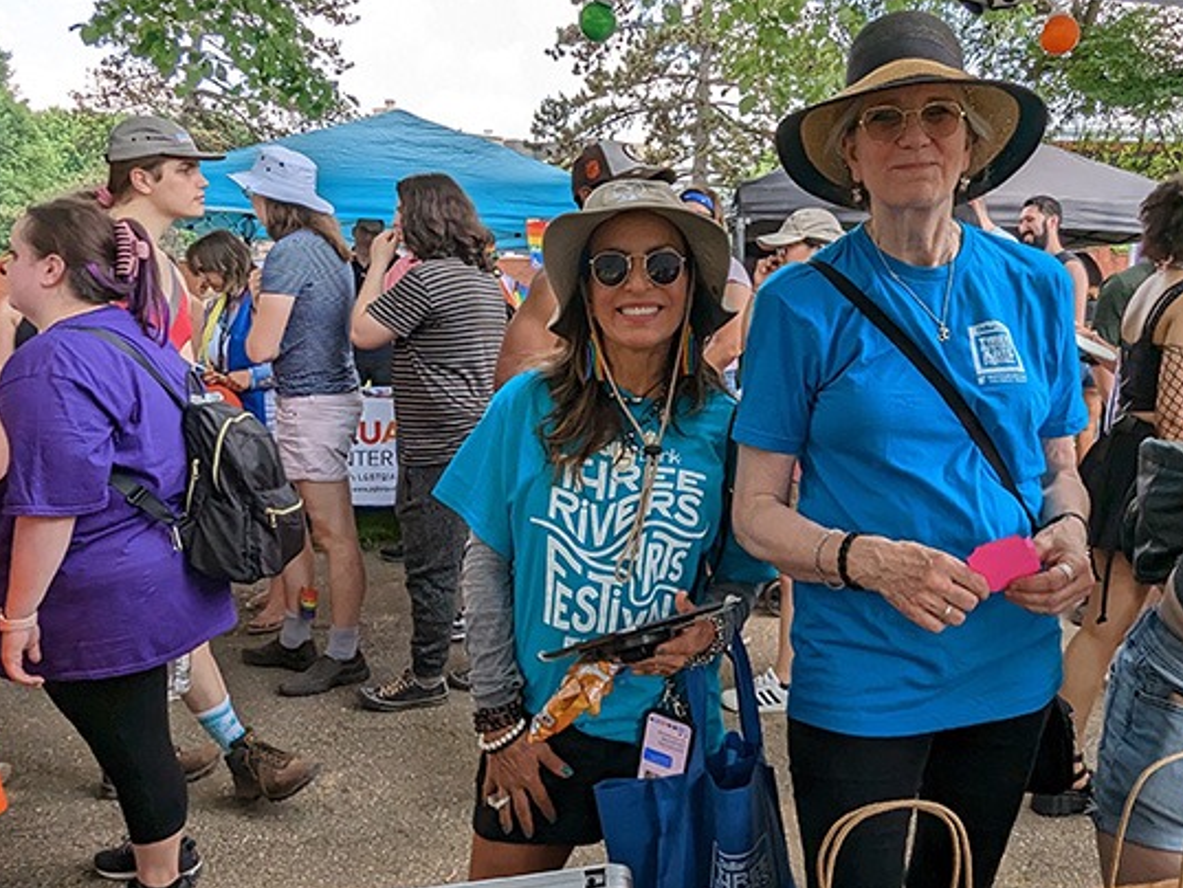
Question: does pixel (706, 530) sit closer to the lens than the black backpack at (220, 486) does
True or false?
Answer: True

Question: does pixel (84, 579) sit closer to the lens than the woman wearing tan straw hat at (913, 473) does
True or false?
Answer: False

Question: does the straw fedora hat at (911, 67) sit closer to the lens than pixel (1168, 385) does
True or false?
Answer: True

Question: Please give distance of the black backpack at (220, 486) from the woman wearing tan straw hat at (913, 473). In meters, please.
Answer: 1.126 m

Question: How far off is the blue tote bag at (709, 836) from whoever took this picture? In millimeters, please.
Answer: 1367 mm

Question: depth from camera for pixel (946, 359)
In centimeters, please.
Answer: 148.4 cm

